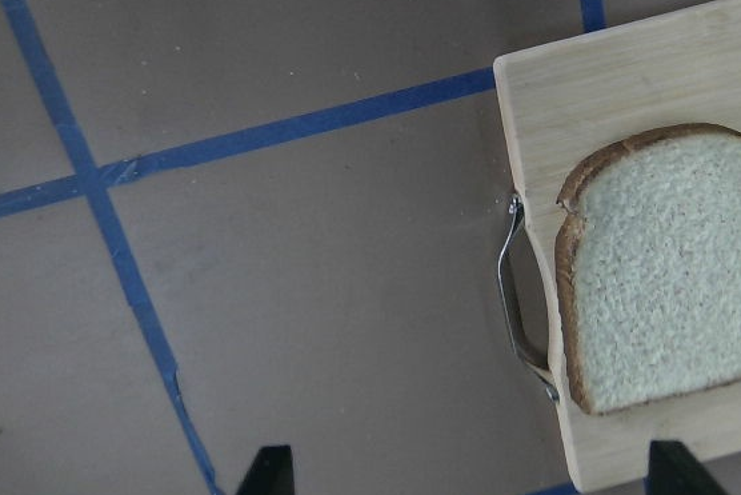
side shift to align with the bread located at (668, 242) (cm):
10.2 to the right
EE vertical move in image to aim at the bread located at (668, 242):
up
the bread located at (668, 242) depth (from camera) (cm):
28.7
